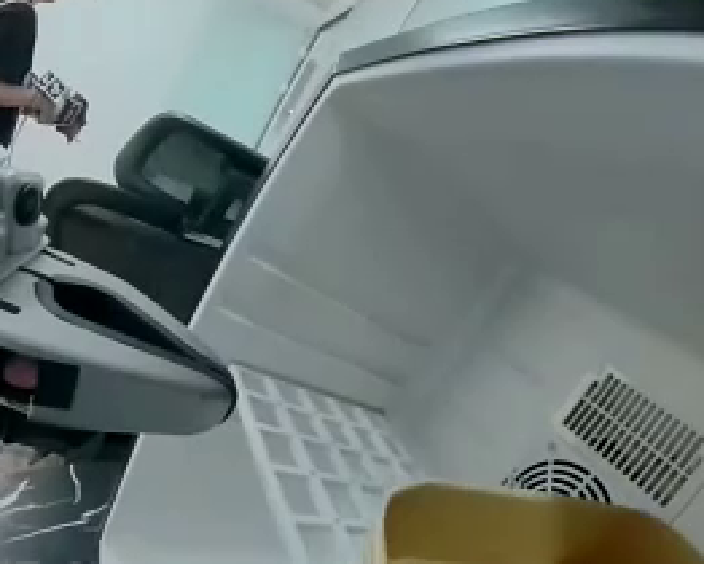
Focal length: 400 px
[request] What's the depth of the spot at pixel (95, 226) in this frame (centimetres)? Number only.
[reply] 65.8
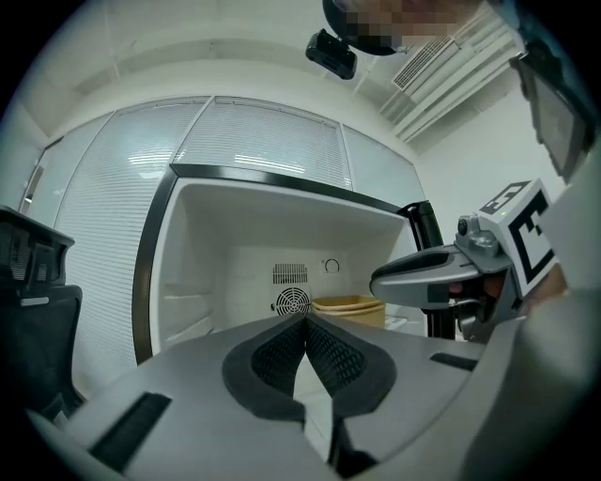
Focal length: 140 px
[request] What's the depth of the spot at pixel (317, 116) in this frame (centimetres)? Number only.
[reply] 97.8
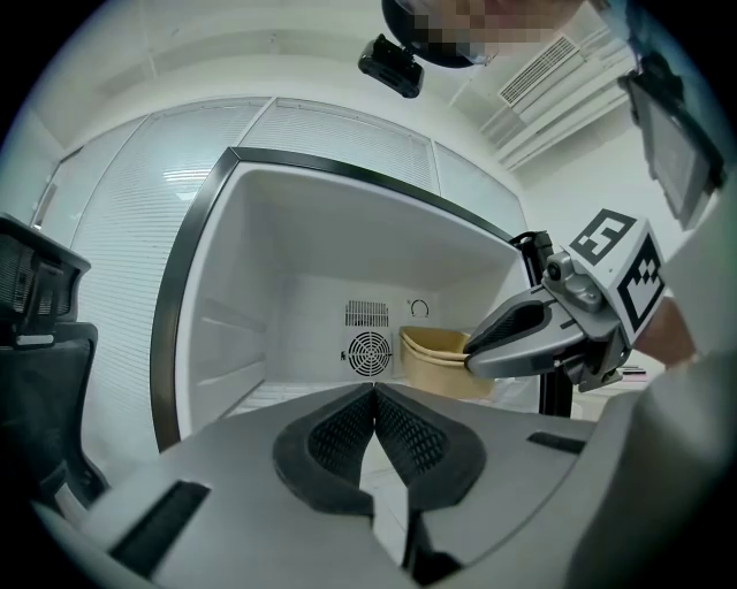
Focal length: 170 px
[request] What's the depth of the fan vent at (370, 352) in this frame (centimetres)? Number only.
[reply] 31.4
